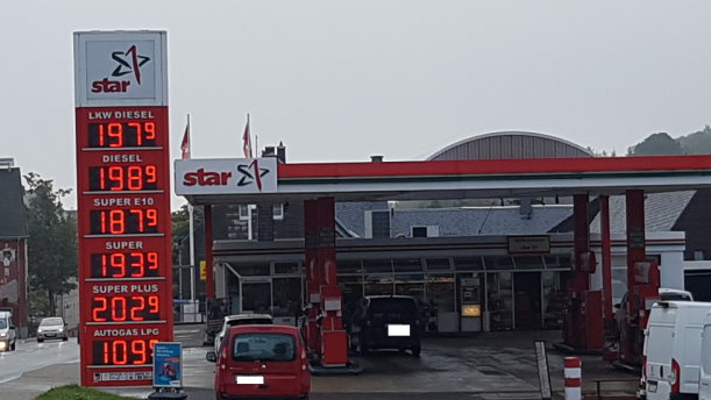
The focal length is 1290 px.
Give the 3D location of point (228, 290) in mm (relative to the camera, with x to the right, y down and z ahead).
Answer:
(-4811, 3421, 48893)

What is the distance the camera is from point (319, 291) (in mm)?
33475

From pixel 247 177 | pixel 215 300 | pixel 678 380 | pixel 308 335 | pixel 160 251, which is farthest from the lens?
pixel 215 300

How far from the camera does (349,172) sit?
29.3 meters

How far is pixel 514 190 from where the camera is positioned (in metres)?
30.3

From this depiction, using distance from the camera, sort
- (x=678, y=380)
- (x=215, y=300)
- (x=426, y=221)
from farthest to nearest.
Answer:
(x=426, y=221), (x=215, y=300), (x=678, y=380)

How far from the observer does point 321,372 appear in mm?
31445

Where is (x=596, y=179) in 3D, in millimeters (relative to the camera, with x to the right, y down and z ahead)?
(5526, -467, 29552)

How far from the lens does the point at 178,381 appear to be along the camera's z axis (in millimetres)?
21789

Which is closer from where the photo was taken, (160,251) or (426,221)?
(160,251)

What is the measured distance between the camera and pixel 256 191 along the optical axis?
28.5 m

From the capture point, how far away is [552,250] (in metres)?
49.3

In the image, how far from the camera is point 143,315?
23216mm

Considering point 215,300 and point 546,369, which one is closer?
point 546,369

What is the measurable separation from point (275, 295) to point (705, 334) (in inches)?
1277

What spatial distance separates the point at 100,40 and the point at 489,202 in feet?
166

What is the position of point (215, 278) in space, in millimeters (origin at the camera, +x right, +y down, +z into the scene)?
(-5422, 3051, 50059)

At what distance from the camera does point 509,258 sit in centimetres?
4959

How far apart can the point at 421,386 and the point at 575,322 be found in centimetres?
1027

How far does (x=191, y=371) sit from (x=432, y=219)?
33089 millimetres

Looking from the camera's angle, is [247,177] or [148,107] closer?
[148,107]

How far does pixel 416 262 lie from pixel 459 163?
2041 centimetres

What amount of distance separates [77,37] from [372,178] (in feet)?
27.4
